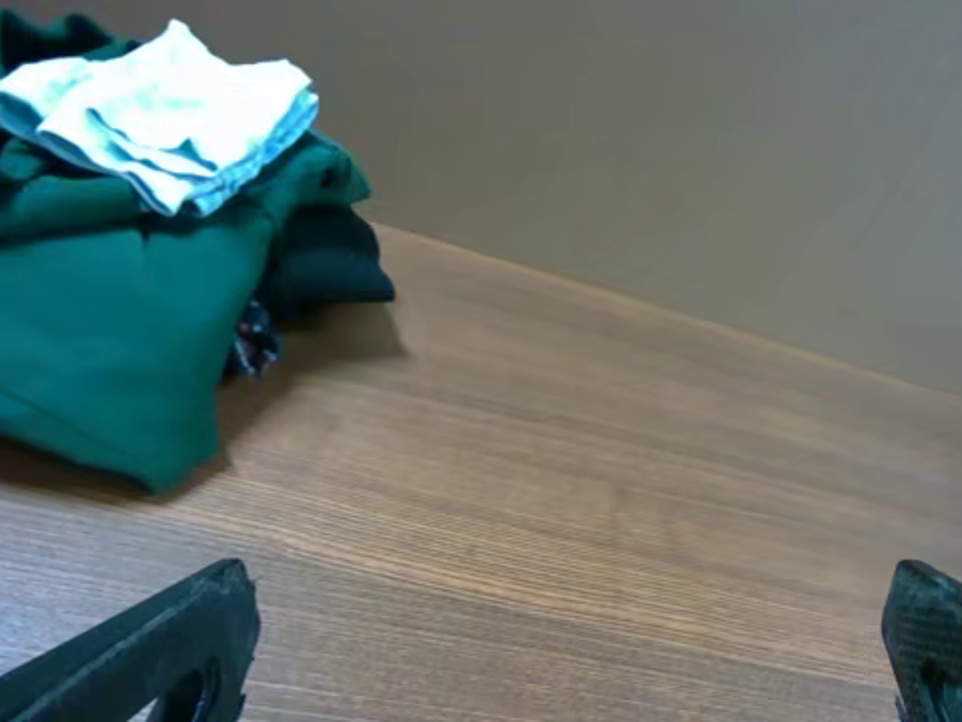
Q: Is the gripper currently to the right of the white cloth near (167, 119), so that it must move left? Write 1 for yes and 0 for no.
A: 1
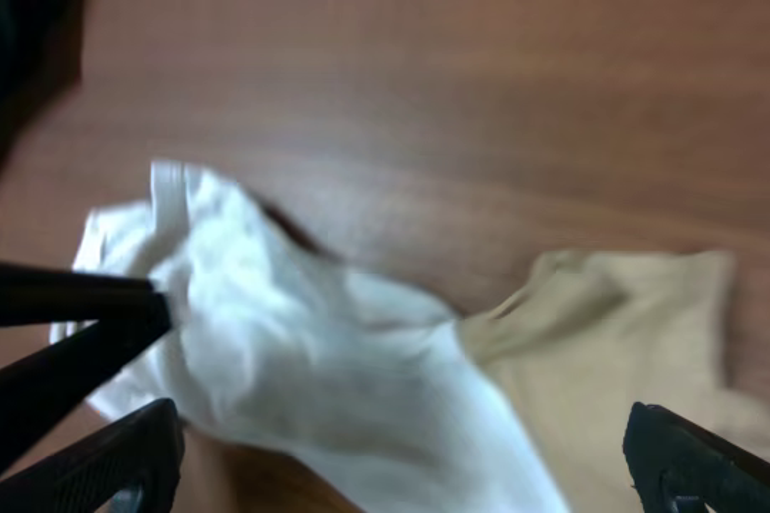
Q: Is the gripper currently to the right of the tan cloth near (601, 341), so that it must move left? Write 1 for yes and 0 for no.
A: 0
